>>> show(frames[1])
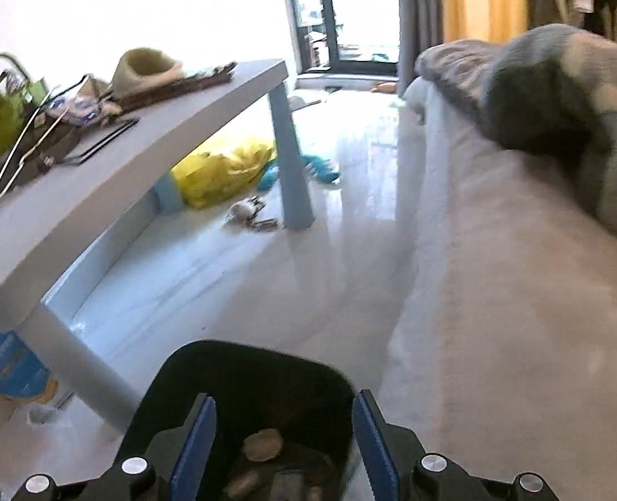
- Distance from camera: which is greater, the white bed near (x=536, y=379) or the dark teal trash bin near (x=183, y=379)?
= dark teal trash bin
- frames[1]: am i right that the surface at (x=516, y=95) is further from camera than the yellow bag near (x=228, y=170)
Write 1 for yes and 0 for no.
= 0
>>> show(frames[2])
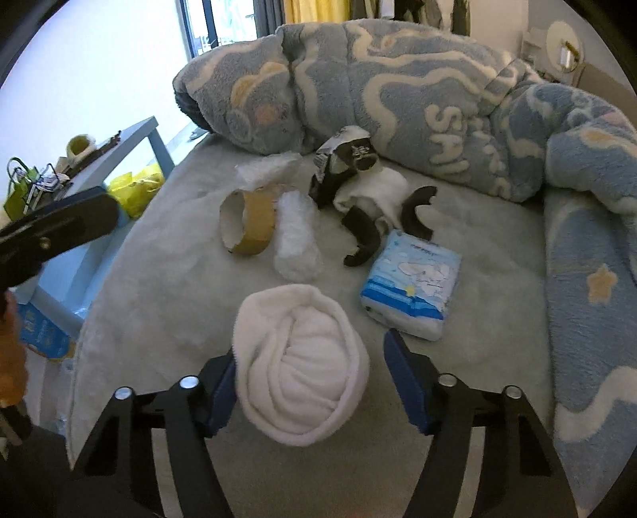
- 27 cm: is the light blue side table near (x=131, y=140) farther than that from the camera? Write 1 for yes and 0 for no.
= 1
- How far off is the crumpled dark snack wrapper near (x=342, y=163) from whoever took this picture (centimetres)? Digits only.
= 16.8
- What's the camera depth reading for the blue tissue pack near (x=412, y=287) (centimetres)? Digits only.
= 13.6
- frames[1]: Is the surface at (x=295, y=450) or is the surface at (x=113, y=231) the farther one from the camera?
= surface at (x=113, y=231)
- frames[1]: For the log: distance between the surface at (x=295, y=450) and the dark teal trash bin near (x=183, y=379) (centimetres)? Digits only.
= 25.3
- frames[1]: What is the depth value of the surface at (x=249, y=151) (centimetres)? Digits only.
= 112.0
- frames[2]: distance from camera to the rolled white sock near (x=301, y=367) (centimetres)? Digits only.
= 9.8
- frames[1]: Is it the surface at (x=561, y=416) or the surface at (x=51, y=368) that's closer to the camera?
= surface at (x=561, y=416)
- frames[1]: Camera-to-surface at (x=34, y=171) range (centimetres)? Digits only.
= 38.9
